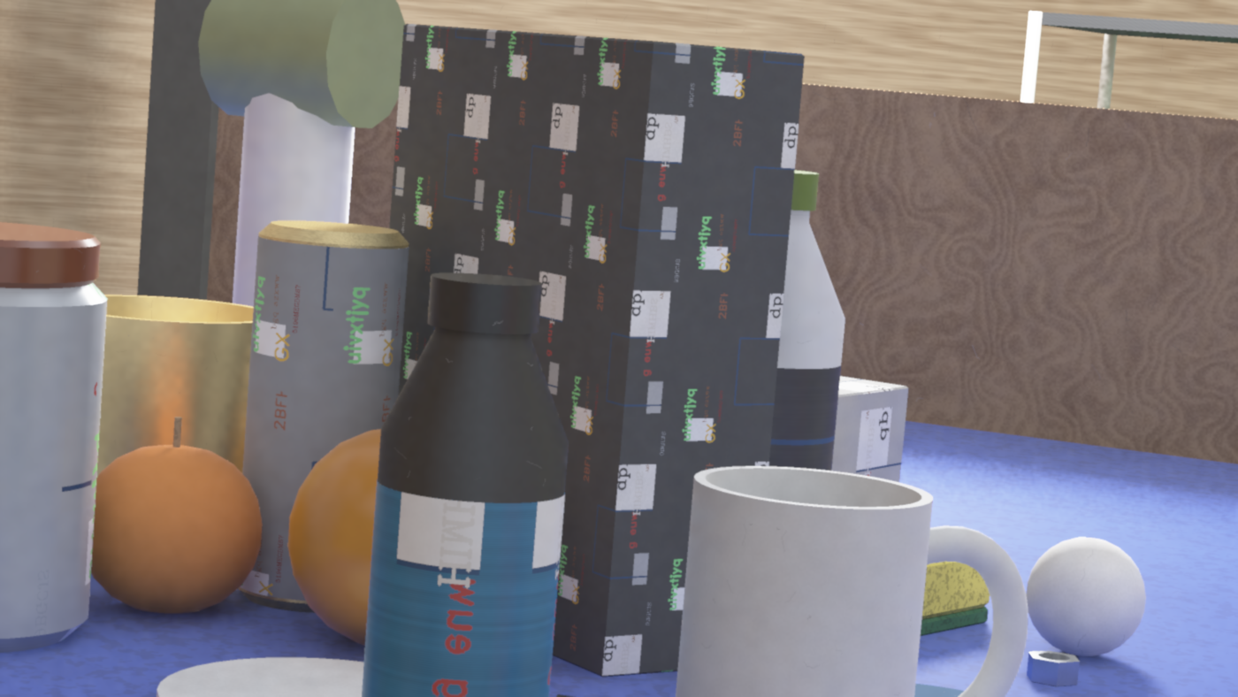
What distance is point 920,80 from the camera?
4056 millimetres

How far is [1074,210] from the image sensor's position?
1.535m

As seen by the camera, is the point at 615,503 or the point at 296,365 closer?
the point at 615,503

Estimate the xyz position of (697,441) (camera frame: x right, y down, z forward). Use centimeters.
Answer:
(2.6, 3.1, 87.5)

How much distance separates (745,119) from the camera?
2.848ft

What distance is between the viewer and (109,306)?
1023 millimetres

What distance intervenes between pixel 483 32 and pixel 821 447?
0.618 feet

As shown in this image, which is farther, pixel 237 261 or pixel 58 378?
pixel 237 261

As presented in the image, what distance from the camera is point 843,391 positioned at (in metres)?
1.085

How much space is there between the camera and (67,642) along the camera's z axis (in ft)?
2.806

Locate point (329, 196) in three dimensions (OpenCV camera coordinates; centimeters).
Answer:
(-13.5, -7.1, 123.9)

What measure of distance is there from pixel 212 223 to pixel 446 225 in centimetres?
83.2

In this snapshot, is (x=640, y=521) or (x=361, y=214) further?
(x=361, y=214)

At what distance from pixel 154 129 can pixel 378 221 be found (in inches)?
61.14

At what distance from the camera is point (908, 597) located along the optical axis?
2.337 ft

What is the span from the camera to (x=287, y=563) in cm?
92.3

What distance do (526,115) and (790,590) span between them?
26.3 centimetres

